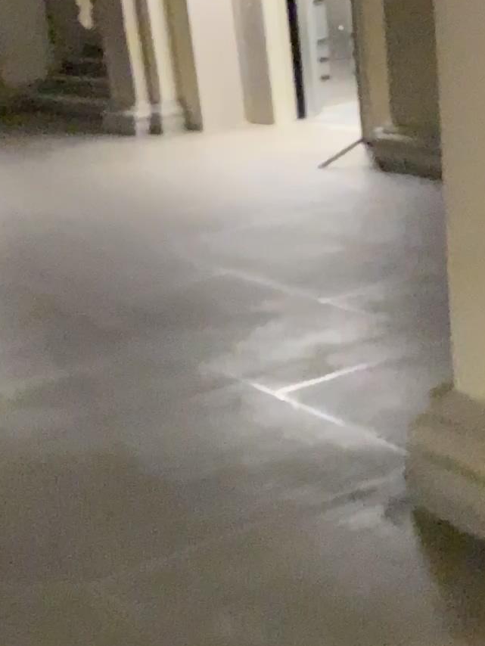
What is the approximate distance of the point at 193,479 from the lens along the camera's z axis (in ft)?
10.7

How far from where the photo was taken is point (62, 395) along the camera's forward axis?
4077mm

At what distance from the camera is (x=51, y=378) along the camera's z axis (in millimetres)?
4269

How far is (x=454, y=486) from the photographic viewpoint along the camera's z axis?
2.76 metres

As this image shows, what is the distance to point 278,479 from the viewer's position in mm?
3194

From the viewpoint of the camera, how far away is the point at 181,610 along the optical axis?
2.59 metres

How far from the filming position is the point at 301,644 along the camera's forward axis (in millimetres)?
2400

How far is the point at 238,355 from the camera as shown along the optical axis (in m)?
4.26
